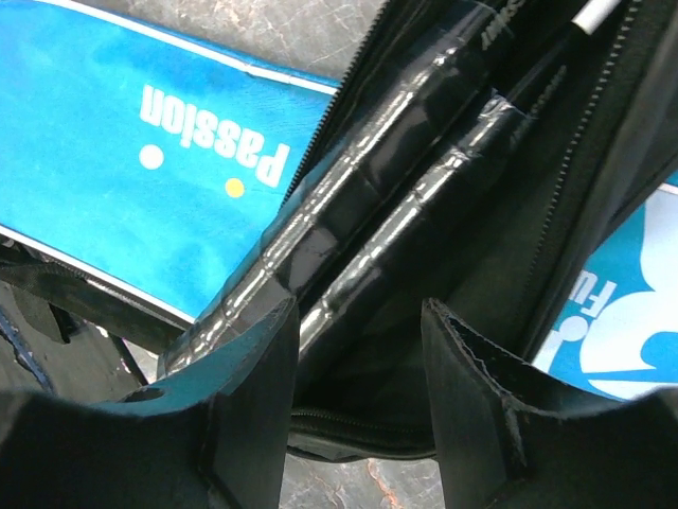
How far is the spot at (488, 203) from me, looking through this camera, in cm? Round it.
The camera is 15 centimetres from the spot at (488, 203).

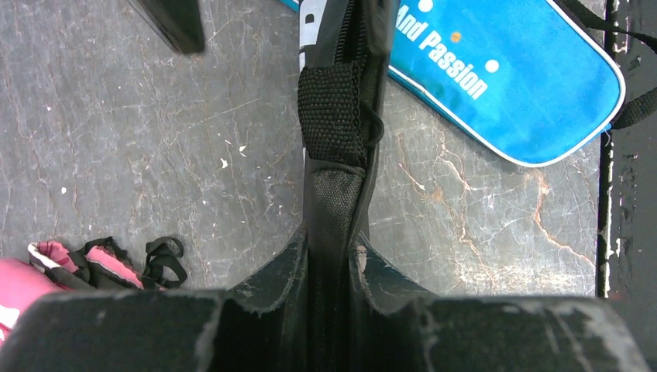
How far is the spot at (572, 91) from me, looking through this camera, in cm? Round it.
The camera is 26 centimetres from the spot at (572, 91).

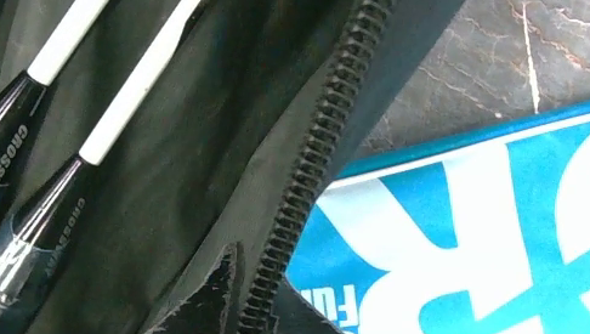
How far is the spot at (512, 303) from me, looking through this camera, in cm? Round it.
The camera is 24 centimetres from the spot at (512, 303).

